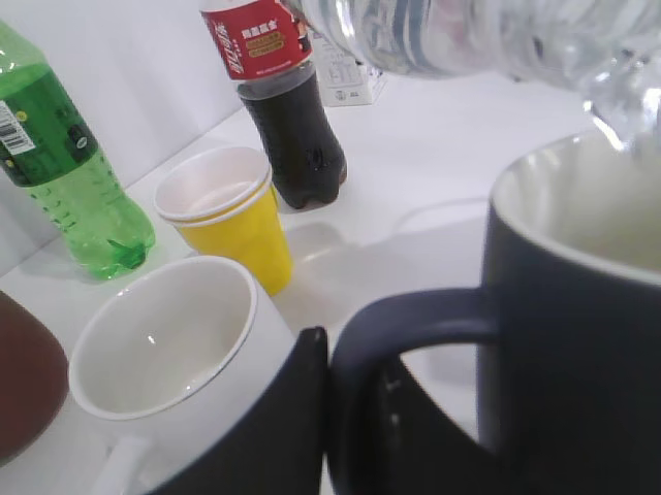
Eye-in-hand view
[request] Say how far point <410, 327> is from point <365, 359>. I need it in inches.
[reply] 0.4 in
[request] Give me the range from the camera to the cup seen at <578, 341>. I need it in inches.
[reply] 2.9 in
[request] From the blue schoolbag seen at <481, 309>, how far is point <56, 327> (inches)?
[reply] not in frame
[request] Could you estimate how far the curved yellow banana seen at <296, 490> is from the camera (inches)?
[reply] no curved yellow banana in view
